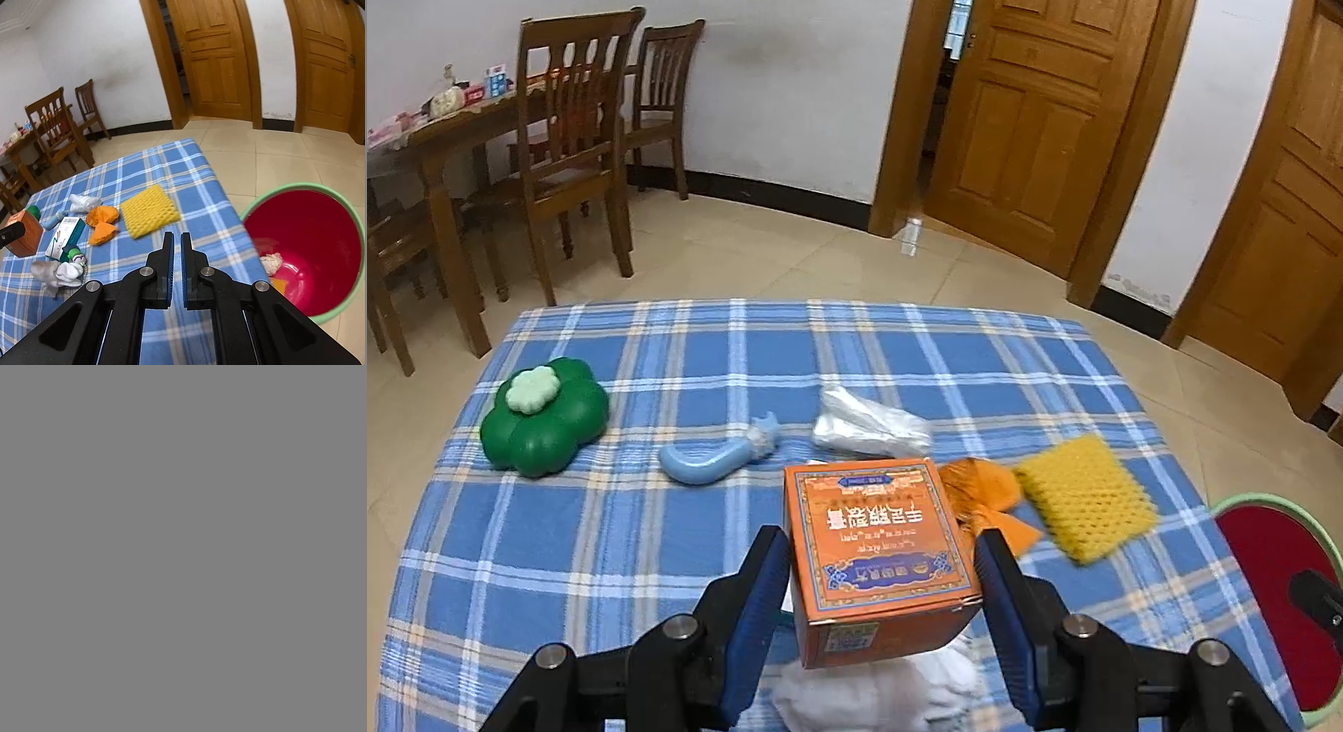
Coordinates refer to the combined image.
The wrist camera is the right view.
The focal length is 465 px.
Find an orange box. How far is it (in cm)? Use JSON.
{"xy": [881, 557], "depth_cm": 11.0}
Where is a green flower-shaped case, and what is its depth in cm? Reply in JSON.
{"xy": [543, 422], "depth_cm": 22.1}
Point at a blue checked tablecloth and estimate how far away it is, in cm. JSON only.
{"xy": [606, 569], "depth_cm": 19.8}
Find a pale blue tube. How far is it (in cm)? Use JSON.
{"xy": [716, 455], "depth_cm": 24.4}
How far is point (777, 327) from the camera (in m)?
0.361
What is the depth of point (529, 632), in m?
0.161
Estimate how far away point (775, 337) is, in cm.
35.2
